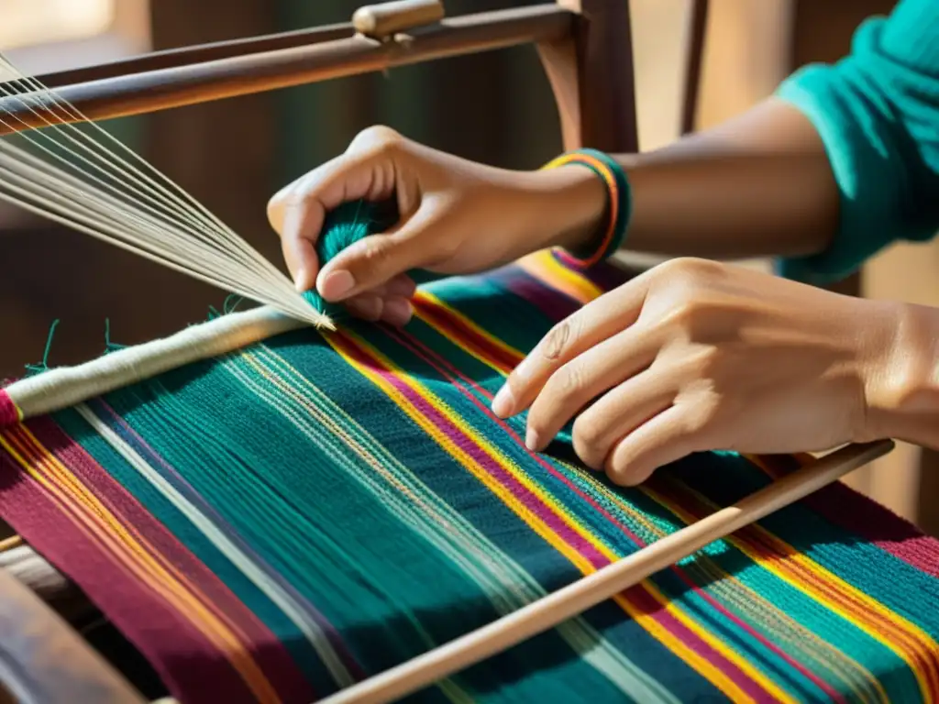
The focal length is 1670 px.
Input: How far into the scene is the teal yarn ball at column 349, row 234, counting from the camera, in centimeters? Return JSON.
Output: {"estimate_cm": 76.0}
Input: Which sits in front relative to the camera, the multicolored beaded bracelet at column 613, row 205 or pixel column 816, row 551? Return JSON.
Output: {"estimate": "pixel column 816, row 551"}
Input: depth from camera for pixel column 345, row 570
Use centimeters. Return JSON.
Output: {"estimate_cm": 63.6}
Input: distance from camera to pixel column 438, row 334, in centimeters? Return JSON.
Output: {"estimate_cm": 79.0}
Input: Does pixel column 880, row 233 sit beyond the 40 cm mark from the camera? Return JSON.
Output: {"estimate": true}
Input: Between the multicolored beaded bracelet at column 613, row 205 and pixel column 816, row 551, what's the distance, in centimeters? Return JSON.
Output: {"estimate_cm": 22.7}
